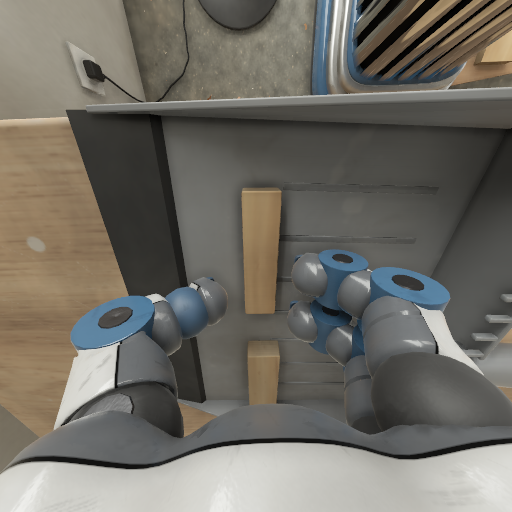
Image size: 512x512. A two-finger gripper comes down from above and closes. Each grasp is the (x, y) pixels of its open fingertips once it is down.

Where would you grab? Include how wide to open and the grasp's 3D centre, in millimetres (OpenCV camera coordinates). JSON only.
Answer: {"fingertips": [[227, 254], [293, 254]], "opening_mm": 41, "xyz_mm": [3, -1, 120]}

